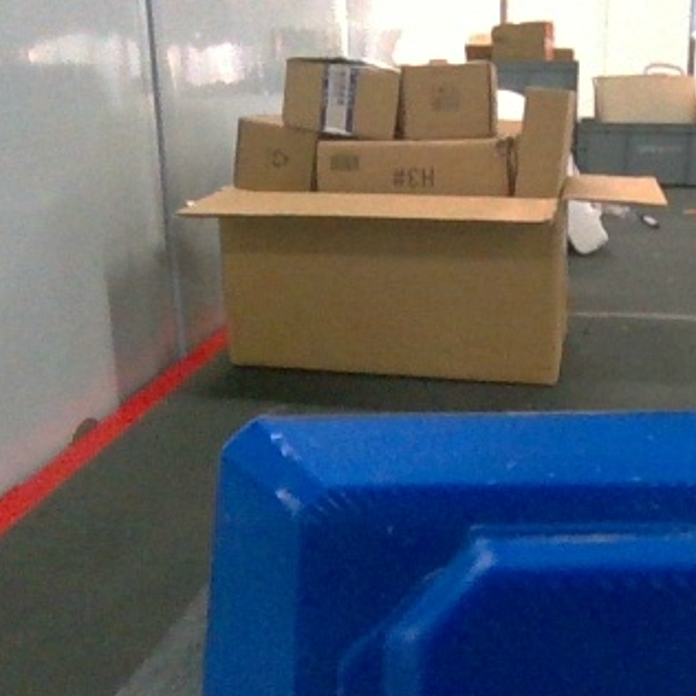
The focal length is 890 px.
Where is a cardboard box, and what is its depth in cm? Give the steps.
Location: (340, 98)
Opposite edges: (284, 91), (398, 103)
Apparent span = √((398 − 284)² + (103 − 91)²) = 115 px
Actual span ≈ 15.0 cm
Distance = focal length × actual span / apparent span = 890 × 15.0 / 115 = 116.1 cm
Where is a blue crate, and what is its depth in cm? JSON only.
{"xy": [536, 611], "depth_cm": 6.4}
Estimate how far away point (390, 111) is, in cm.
117.2
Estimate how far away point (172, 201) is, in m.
1.285
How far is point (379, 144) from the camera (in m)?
1.167
